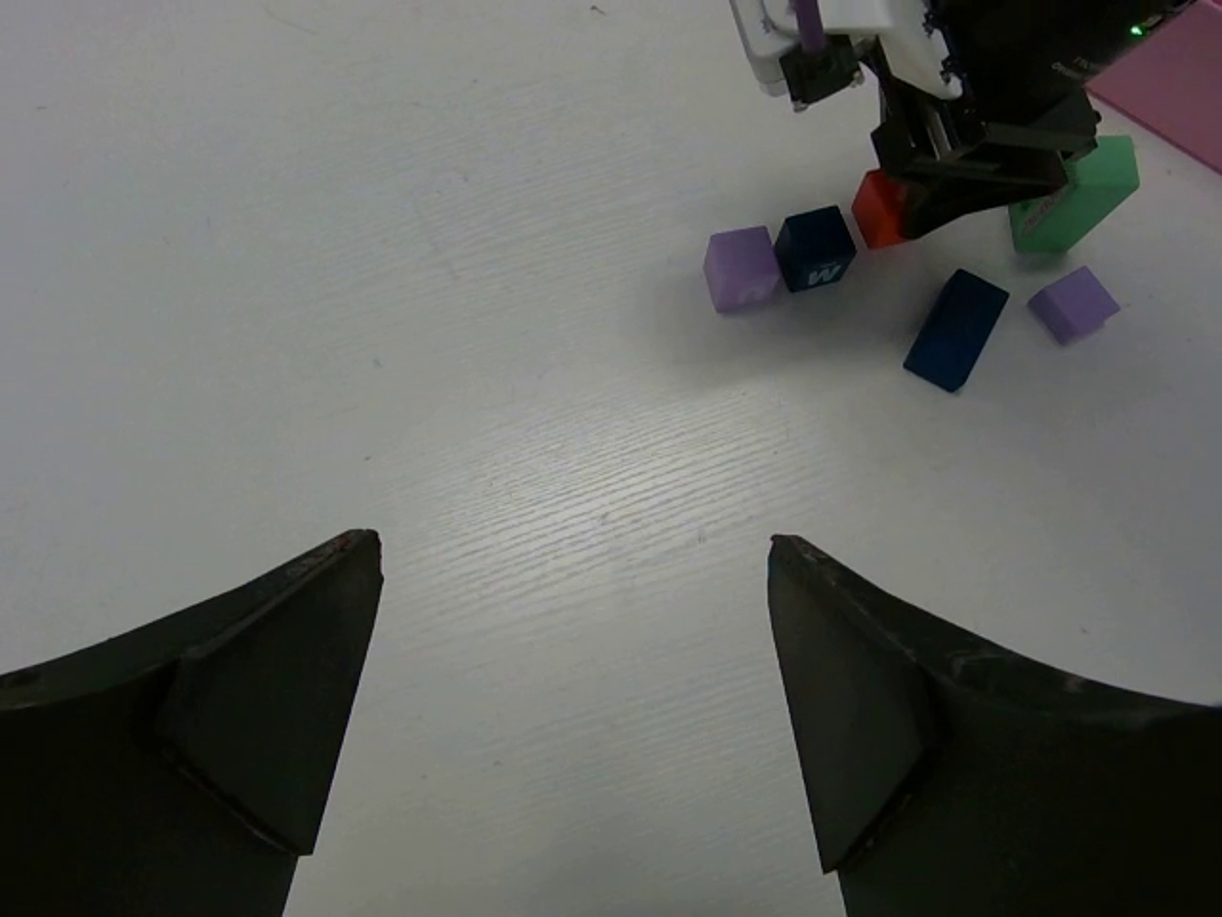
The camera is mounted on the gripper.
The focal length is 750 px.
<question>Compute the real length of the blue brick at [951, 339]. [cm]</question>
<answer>It's 6.2 centimetres long.</answer>
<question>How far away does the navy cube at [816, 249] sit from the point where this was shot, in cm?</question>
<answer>The depth is 37.8 centimetres.</answer>
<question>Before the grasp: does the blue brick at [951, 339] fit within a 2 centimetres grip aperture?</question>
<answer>no</answer>
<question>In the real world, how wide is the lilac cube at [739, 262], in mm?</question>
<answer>35 millimetres wide.</answer>
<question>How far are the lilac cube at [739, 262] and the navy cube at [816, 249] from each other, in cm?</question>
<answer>Around 4.0 centimetres, point to point.</answer>
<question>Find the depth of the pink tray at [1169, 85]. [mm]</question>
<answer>The camera is 404 millimetres from the pink tray at [1169, 85].</answer>
